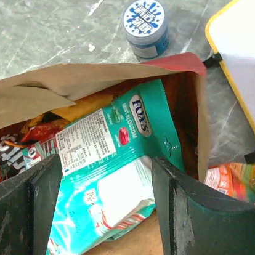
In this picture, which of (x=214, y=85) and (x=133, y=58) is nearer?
(x=214, y=85)

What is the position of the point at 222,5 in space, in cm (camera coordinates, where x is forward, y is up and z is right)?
(39.3, 19.4, 15.2)

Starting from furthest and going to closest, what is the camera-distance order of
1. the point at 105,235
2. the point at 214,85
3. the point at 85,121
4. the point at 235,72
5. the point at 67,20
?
the point at 67,20, the point at 214,85, the point at 235,72, the point at 85,121, the point at 105,235

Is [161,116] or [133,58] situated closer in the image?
[161,116]

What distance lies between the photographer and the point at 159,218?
0.120 metres

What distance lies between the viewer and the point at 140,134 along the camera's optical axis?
217 mm

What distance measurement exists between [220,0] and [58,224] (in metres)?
0.404

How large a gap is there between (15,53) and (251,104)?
1.422ft

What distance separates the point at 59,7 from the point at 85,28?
0.077 metres

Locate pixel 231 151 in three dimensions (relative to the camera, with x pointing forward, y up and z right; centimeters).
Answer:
(36.1, -3.5, 15.2)

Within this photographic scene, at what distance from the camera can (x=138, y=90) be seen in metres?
0.224

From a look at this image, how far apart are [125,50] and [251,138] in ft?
0.798

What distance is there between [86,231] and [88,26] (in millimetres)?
362

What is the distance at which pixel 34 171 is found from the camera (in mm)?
109

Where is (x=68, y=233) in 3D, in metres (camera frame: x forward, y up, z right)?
(0.229, -0.102, -0.057)

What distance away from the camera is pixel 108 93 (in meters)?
0.236

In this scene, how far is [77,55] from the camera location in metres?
0.441

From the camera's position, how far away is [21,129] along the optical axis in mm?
261

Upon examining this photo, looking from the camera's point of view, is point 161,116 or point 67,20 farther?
point 67,20

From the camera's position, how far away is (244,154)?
35.6 centimetres

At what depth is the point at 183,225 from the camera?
0.261 feet

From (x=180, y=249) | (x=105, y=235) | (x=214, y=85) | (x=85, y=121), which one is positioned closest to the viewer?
(x=180, y=249)

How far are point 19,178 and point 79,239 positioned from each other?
149 mm
